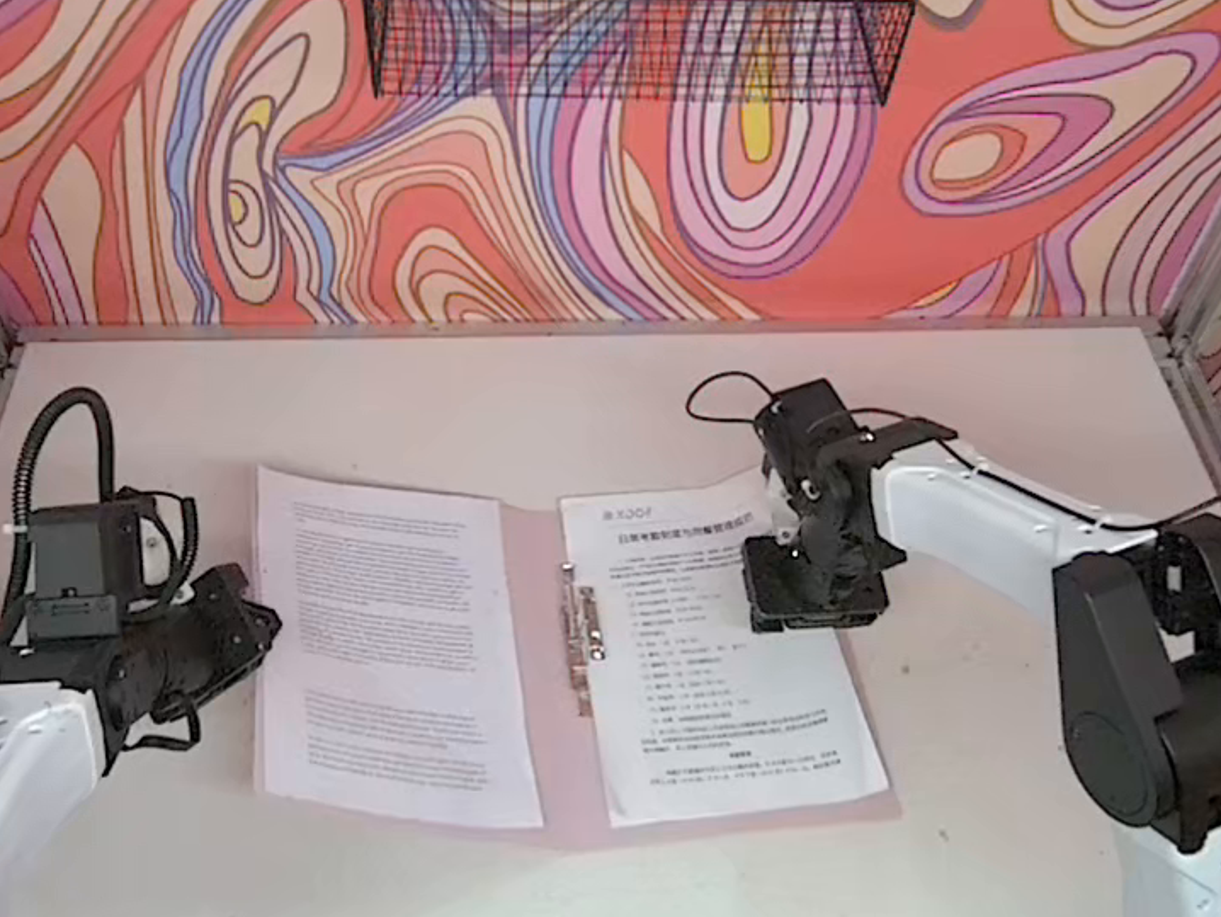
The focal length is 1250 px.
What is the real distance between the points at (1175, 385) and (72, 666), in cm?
107.0
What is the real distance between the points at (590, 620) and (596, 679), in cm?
5.4
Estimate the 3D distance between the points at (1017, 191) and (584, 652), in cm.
61.4
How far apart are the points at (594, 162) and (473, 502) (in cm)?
33.7
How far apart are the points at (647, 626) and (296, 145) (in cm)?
53.0
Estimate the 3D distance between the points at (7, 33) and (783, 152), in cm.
67.5
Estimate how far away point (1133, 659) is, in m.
0.56
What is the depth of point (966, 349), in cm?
127.7
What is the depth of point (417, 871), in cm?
89.9
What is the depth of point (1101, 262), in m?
1.24
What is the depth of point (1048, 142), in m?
1.14
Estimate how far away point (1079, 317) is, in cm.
129.6
